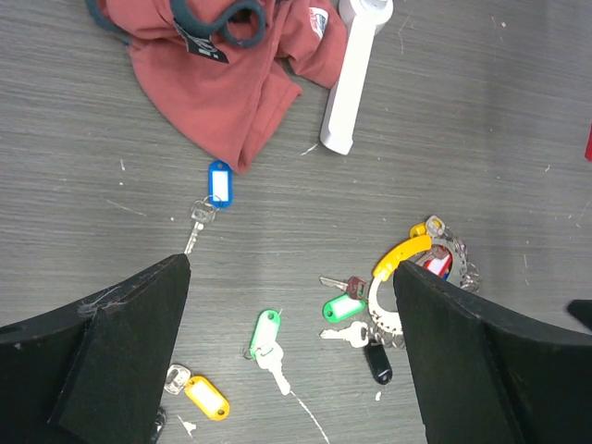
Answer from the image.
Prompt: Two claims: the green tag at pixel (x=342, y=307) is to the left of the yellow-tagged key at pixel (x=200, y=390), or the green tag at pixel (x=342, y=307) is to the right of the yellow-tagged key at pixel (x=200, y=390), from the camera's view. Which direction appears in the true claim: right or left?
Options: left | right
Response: right

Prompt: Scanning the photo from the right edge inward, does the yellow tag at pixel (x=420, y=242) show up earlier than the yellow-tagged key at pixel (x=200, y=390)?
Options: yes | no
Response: yes

